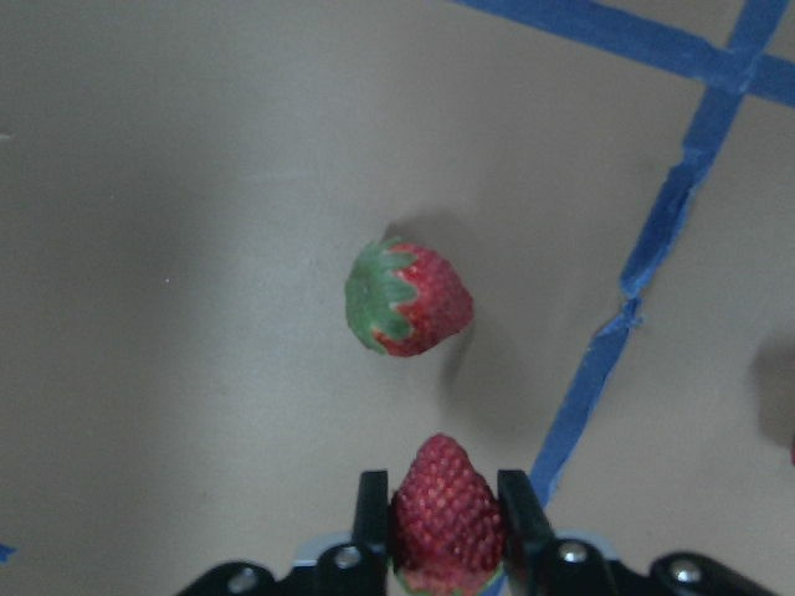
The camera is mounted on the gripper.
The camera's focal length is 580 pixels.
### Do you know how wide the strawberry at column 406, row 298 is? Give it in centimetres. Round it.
3 cm

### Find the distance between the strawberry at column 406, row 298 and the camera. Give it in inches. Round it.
6 in

